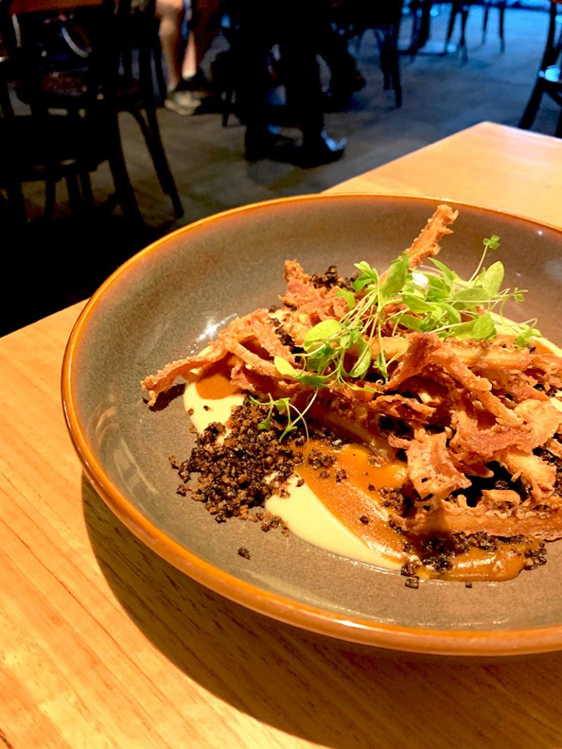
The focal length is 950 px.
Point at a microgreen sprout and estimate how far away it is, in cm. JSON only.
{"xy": [404, 315], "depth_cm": 35.1}
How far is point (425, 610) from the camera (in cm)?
28.0
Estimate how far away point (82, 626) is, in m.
0.29
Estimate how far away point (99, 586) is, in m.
0.30
